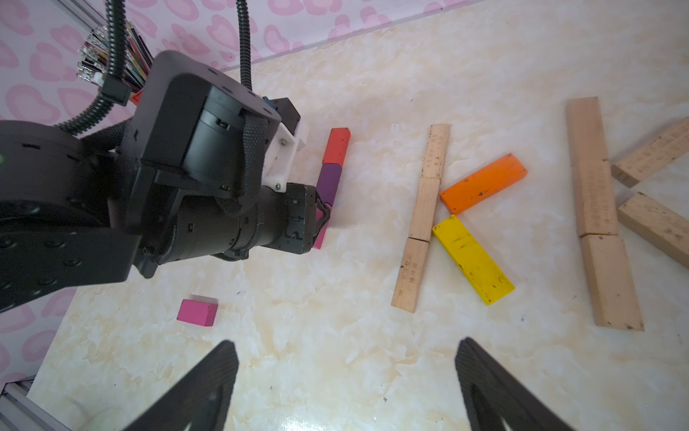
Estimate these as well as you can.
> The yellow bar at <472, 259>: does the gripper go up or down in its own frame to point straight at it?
down
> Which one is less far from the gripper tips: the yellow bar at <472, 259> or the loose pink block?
the yellow bar
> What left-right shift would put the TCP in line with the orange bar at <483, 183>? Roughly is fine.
0.16 m to the right
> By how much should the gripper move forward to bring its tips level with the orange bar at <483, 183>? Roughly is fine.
0.20 m
